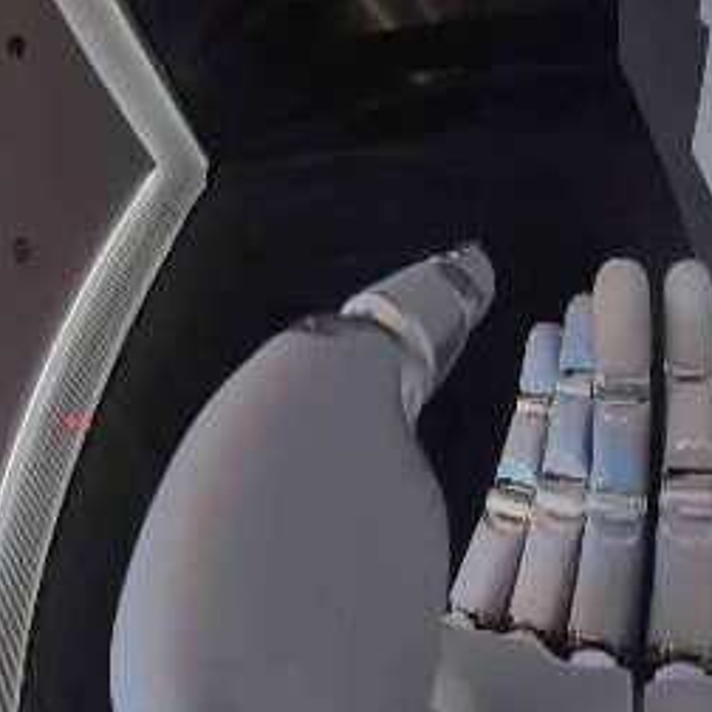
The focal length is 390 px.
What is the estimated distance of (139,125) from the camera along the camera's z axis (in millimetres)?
1583

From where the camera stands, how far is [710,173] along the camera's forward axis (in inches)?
9.68

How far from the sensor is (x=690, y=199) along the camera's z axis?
1.052 feet

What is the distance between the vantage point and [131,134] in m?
1.566
